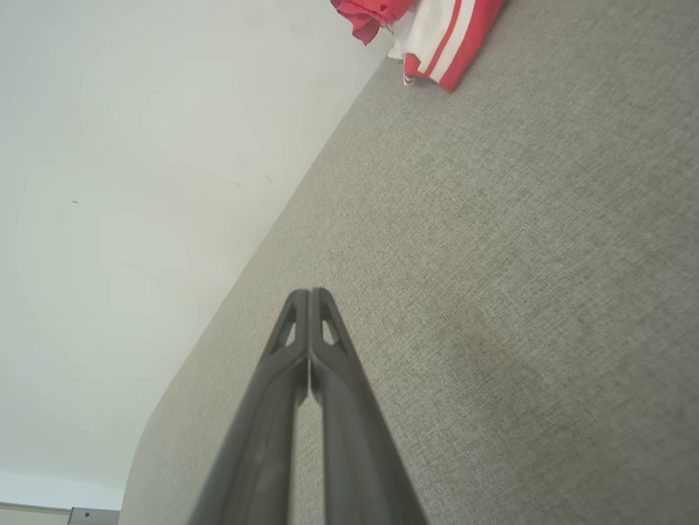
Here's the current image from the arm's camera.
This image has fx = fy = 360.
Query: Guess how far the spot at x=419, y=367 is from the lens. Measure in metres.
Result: 0.180 metres.
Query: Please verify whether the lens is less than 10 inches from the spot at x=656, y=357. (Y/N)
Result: Y.
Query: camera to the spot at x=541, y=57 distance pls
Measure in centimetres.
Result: 21.3 centimetres.
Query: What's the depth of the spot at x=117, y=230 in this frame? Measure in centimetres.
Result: 56.8 centimetres.
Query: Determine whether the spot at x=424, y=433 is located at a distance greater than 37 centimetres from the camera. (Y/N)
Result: N.
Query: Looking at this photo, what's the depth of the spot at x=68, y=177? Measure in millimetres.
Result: 514 millimetres.
